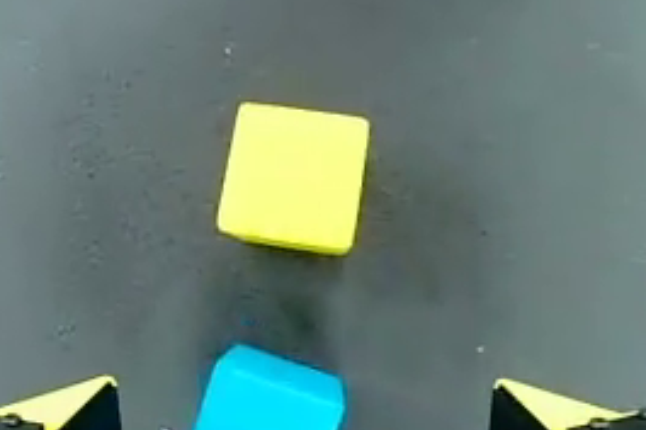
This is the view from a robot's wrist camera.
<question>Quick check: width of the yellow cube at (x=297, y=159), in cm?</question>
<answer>2.9 centimetres.</answer>
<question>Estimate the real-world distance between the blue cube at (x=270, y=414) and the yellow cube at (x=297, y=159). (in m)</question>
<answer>0.056 metres.</answer>
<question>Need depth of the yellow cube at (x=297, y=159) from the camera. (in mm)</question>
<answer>112 millimetres.</answer>
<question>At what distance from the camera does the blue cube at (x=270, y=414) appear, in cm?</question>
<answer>10.3 centimetres.</answer>
